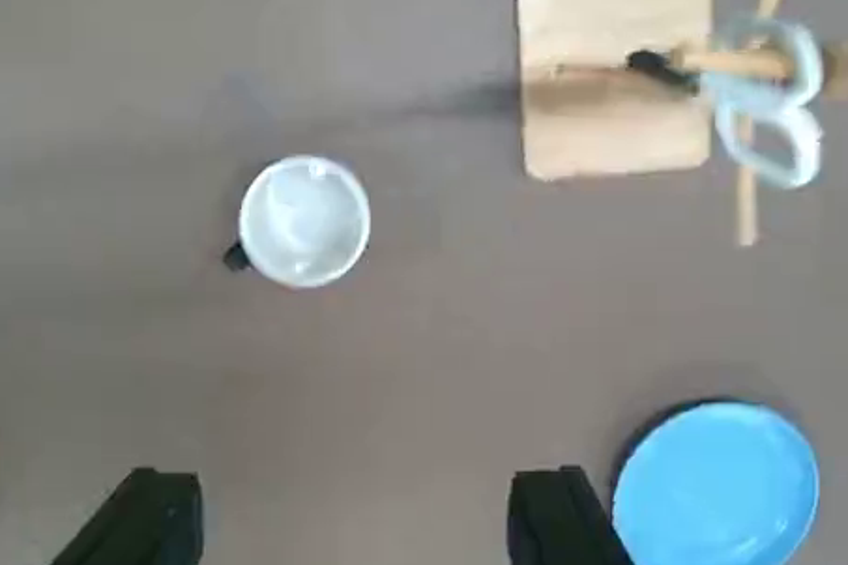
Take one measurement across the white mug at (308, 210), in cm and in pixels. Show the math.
Physical size ~ 10.2 cm
Opposite edges: (283, 285), (326, 158)
Size in the image = sqrt((326 - 283)**2 + (285 - 158)**2) = 134 px
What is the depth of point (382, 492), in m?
0.68
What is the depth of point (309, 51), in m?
0.59
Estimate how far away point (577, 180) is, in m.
0.63
